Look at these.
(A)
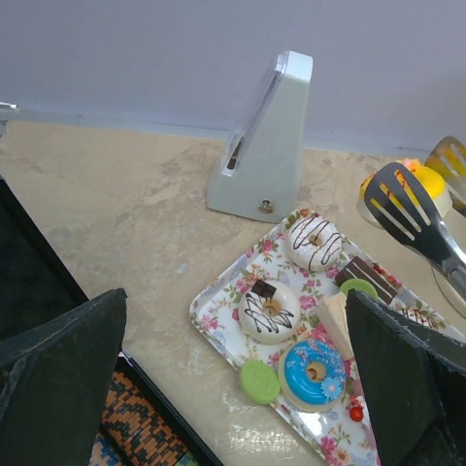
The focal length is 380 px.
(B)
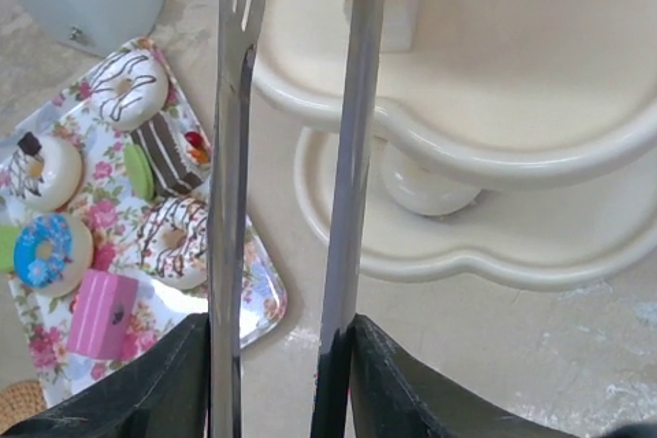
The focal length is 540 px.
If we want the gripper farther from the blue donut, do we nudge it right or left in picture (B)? right
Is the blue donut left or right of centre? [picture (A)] right
